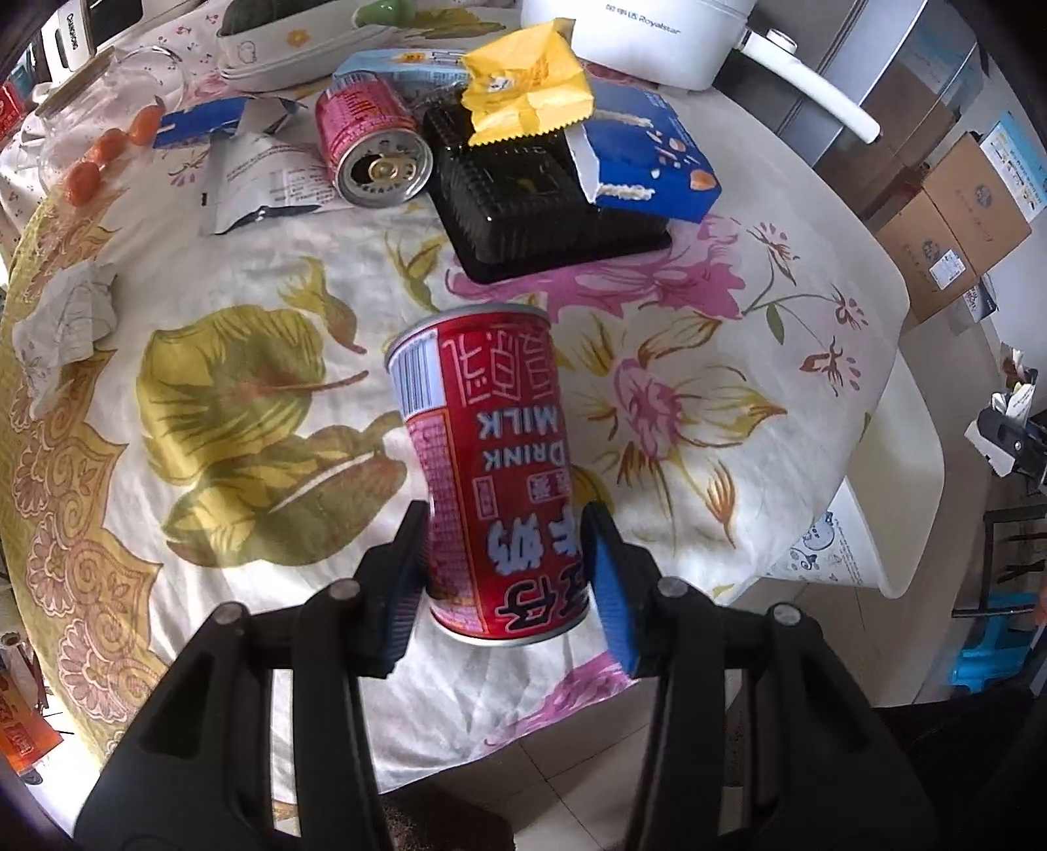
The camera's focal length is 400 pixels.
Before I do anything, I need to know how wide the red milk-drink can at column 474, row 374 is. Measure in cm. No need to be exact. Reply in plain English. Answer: The width of the red milk-drink can at column 474, row 374 is 4cm.
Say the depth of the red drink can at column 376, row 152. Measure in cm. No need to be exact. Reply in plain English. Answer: The camera is separated from the red drink can at column 376, row 152 by 15cm.
